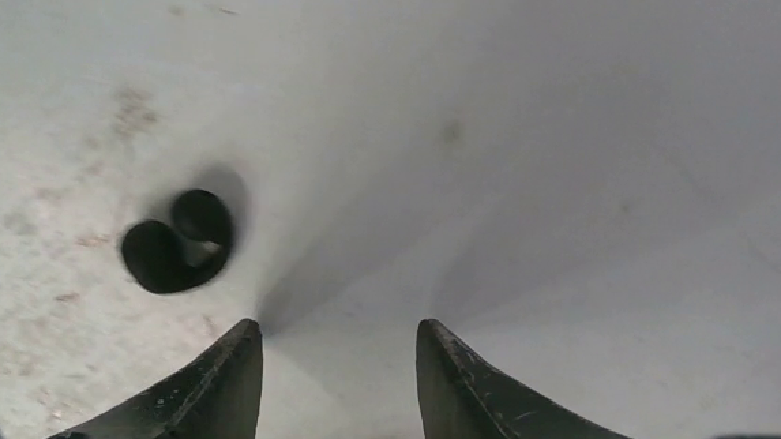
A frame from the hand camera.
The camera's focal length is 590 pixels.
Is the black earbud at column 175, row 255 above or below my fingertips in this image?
above
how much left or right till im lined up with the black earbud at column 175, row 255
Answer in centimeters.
3.8 cm left
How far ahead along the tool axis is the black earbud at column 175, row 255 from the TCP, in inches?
0.3 in
